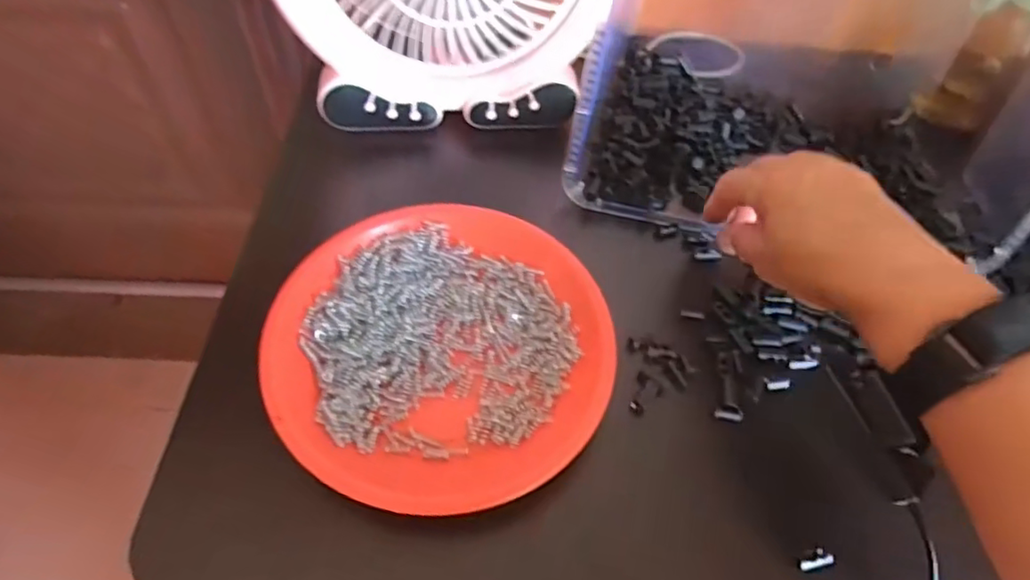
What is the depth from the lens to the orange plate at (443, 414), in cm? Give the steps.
Opposite edges: (258, 360), (617, 360)
True size across the line of sight: about 21.4 cm
Size in the image = 617 - 258 = 359 px
Focal length: about 610 px
Distance from the camera = focal length * true size / size in the image = 610 * 21.4 / 359 = 36.4 cm
